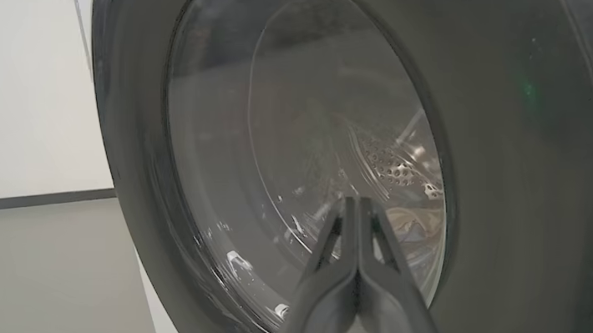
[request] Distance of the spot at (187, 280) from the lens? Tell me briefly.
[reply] It's 42.6cm away.
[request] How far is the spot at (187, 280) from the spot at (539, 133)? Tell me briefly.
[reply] Approximately 37.0cm.
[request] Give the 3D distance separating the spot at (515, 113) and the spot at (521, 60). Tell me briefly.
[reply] Around 1.9cm, point to point.
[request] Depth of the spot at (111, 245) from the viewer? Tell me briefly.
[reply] 121.4cm, roughly.
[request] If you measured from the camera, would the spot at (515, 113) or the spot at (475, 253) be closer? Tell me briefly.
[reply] The spot at (515, 113), by the look of it.
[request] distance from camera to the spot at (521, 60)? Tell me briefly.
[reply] Close to 13.3cm.
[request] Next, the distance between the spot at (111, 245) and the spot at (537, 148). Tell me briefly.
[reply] approx 125.1cm
